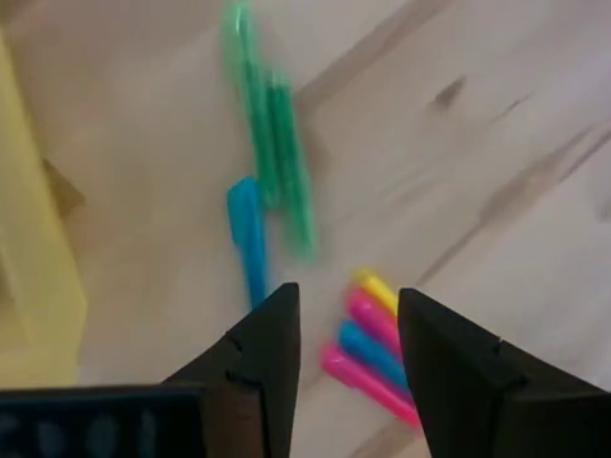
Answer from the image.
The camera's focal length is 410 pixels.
How far are you from the blue marker at x=243, y=195? Measure from the fingertips. No need to be exact.
approx. 4 inches
The yellow bin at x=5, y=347 vs. the green marker at x=301, y=218 — which is nearer the gripper?
the green marker
